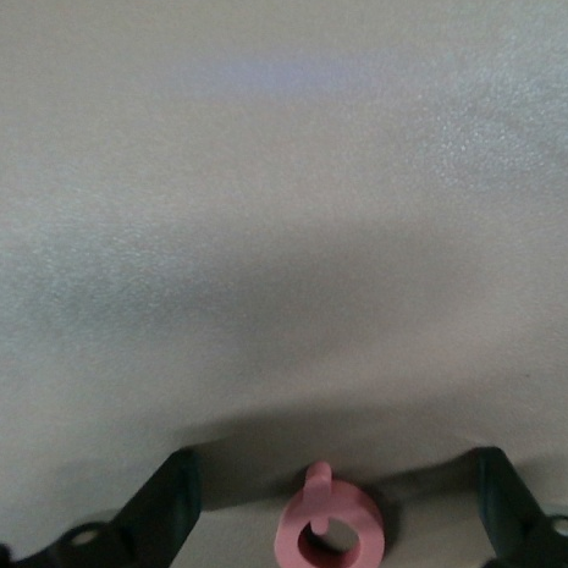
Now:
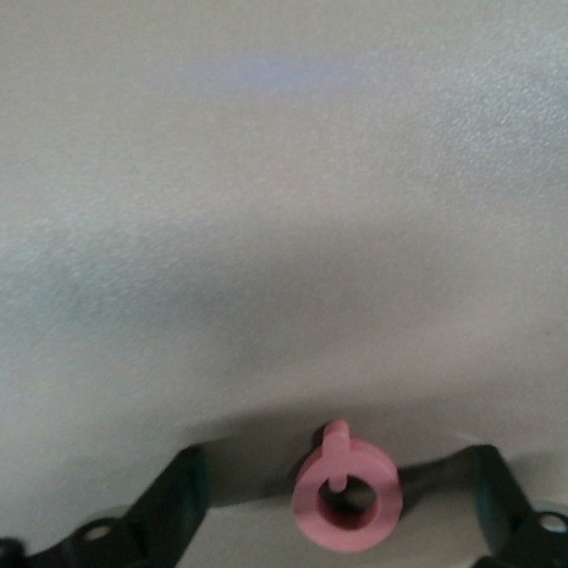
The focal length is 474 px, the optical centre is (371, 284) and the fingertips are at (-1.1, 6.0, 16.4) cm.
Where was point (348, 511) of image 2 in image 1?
[331, 552]
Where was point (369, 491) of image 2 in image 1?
[351, 533]
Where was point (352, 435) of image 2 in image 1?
[334, 477]
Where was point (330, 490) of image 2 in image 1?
[312, 532]
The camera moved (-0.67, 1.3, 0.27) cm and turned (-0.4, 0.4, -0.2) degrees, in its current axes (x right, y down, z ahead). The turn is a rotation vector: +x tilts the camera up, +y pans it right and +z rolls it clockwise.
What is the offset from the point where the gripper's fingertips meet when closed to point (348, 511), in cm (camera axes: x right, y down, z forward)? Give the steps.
Same point in image 1: (331, 552)
Lens distortion: small
Without the rotation = (331, 552) rotated by (0.4, -0.4, 0.2) degrees = (327, 548)
Parallax in y = 548 - 511 = 37 px
Pixels from centre = 548 - 284 = 264 px
Depth = (focal length · move down - pixels from centre · move ahead) / parallax = (474 · 1.3 - 264 · 0.27) / 37 = (616.2 - 71.28) / 37 = 544.92 / 37 = 14.7 cm
Right of the camera = (x - centre x) · depth / focal length = (348 - 371) · 14.7 / 474 = -0.7 cm
Down from the camera = (y - centre y) · depth / focal length = (511 - 284) · 14.7 / 474 = 7.0 cm
Offset = (right, down, depth) - fingertips = (-0.7, 7.0, 14.7) - (-1.1, 6.0, 16.4) = (0.4, 1.0, -1.7) cm
Would the fingertips close on that exact spot? yes
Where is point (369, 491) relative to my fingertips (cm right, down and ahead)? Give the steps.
Same point in image 1: (351, 533)
Lens distortion: small
Without the rotation = (351, 533) rotated by (0.4, -0.4, 0.2) degrees = (347, 529)
Parallax in y = 529 - 491 = 38 px
Pixels from centre = 529 - 284 = 245 px
Depth = (focal length · move down - pixels from centre · move ahead) / parallax = (474 · 1.3 - 245 · 0.27) / 38 = (616.2 - 66.15) / 38 = 550.05 / 38 = 14.5 cm
Right of the camera = (x - centre x) · depth / focal length = (369 - 371) · 14.5 / 474 = -0.1 cm
Down from the camera = (y - centre y) · depth / focal length = (491 - 284) · 14.5 / 474 = 6.3 cm
Offset = (right, down, depth) - fingertips = (-0.1, 6.3, 14.5) - (-1.1, 6.0, 16.4) = (1.0, 0.3, -1.9) cm
Would the fingertips close on that exact spot? yes
